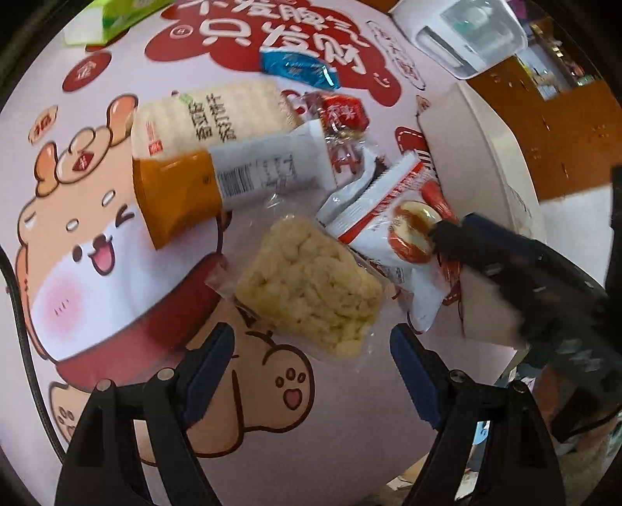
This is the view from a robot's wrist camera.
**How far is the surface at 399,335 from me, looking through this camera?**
The surface at 399,335 sits about 4.1 inches away.

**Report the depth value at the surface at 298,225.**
Its depth is about 5.0 inches.

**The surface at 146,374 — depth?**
Around 4.2 inches.

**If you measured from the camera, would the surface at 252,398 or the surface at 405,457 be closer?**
That would be the surface at 252,398.

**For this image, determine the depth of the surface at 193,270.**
That's 5.1 inches.

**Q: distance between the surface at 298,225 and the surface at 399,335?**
About 3.0 inches, straight-line.

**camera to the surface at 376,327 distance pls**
Around 7.1 inches.

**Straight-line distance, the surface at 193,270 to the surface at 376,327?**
5.5 inches or so.

